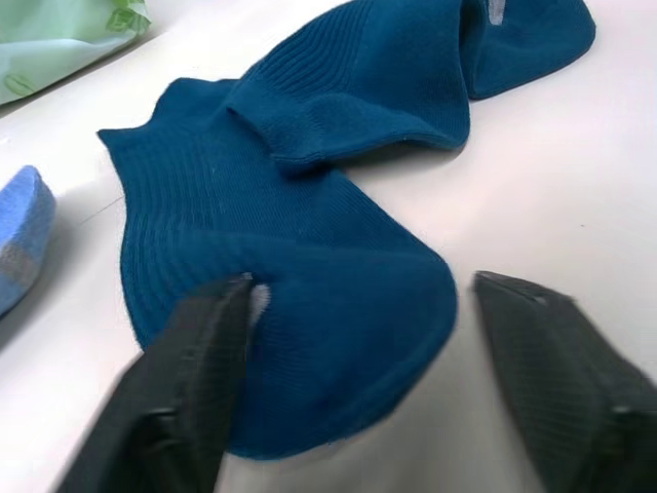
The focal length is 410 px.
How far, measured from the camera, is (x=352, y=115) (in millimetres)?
128

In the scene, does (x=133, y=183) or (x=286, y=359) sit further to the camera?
(x=133, y=183)

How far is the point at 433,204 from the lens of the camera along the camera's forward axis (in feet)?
0.421

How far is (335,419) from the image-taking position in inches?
2.98

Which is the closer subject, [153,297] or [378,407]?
[378,407]

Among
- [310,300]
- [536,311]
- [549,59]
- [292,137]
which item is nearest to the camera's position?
[536,311]

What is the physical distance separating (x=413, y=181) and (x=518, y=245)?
4.2 cm

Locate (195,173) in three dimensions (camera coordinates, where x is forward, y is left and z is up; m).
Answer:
(0.141, 0.045, 0.024)

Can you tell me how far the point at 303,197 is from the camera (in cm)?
12.3

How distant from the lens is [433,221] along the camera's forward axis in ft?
0.408

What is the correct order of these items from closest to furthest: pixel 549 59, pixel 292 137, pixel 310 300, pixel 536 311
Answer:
pixel 536 311 → pixel 310 300 → pixel 292 137 → pixel 549 59

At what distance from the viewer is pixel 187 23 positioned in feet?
1.107

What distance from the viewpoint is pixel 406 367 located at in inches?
3.15

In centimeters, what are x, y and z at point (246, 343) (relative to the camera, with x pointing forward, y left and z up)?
(8.7, 1.7, -2.2)

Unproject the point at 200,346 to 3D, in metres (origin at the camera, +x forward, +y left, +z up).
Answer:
(0.063, 0.020, -0.016)

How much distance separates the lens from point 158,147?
15.7 centimetres

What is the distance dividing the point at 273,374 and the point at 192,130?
114mm

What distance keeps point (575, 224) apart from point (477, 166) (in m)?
0.036

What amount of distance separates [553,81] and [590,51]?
0.026 m

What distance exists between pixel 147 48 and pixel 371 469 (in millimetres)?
338

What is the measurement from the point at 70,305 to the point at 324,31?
0.137m

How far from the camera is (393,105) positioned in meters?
0.150

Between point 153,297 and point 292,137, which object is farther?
point 292,137
